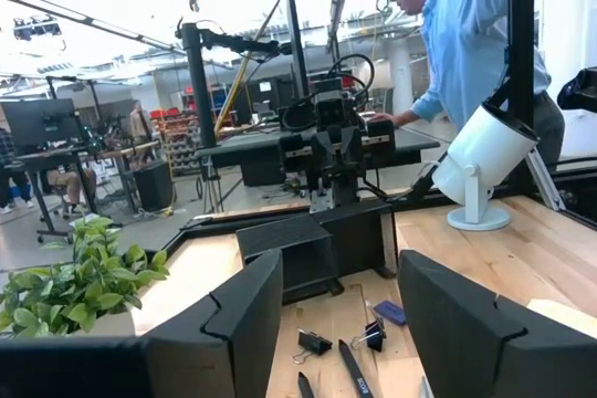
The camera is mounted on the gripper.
Could you work out how far sideways the hand needs to shift to line up with the binder clip at (314, 344)? Say it as you would aloud.
left five millimetres
Could you work out how far sideways the hand needs to shift to line up with the blue eraser-like block at (386, 309)? Say it as you would aloud.
right eighty-two millimetres
What is the projected distance from the fingertips to the blue eraser-like block at (386, 309) along the approach direction? Say it as you would aloud.
two hundred sixty-six millimetres
Would a 100 millimetres advance of the TCP along its approach vector fall short of the binder clip at (314, 344)?
yes
